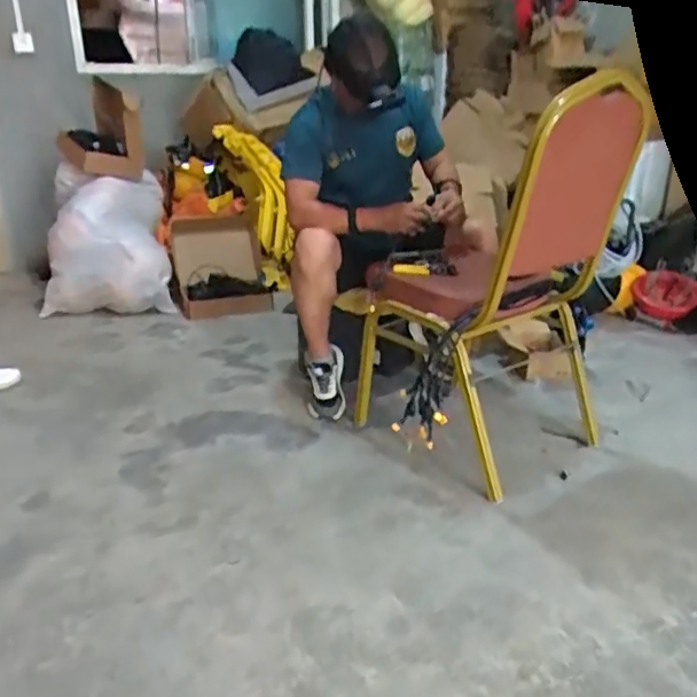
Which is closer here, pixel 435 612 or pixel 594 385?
pixel 435 612

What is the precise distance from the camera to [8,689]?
3.573ft

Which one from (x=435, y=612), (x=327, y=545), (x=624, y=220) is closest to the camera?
(x=435, y=612)

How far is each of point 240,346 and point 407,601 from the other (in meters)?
1.38

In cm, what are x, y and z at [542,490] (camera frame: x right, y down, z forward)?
(48.6, 35.4, 167.4)

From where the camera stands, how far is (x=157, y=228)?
2.80 metres

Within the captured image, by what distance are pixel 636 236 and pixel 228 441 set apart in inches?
70.65

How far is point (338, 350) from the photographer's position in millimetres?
2108

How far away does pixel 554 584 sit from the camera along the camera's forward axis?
1.28 meters

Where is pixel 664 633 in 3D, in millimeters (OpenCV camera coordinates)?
(555, 500, 1176)

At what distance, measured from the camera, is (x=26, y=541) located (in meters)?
1.44

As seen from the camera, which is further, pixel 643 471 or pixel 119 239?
pixel 119 239

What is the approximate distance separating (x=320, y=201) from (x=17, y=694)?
1350mm

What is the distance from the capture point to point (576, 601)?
124.2cm

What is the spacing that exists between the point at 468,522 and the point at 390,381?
800mm

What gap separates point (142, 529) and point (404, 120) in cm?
119.8

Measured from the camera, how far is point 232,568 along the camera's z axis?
136.9 centimetres

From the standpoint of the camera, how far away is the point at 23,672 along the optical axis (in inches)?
44.42

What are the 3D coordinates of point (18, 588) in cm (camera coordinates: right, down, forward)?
(-65.8, 47.9, 133.5)

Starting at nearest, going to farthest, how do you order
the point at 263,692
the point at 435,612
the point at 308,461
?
the point at 263,692 < the point at 435,612 < the point at 308,461

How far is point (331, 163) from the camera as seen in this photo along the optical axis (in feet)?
5.17

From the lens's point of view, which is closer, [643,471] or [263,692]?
[263,692]

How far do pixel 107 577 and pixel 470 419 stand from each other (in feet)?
2.82
